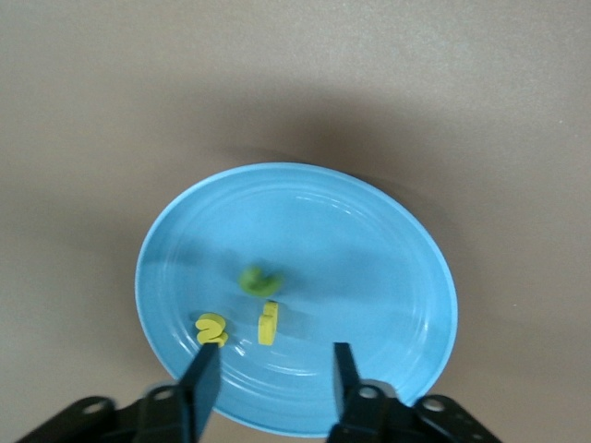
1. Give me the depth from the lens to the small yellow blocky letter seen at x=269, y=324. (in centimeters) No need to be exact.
23cm
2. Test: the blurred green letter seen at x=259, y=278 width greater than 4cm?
no
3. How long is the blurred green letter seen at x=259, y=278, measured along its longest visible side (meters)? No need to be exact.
0.03m
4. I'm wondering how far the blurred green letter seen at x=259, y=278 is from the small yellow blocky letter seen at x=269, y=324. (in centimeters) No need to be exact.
3cm
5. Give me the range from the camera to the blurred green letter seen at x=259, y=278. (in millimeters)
233mm
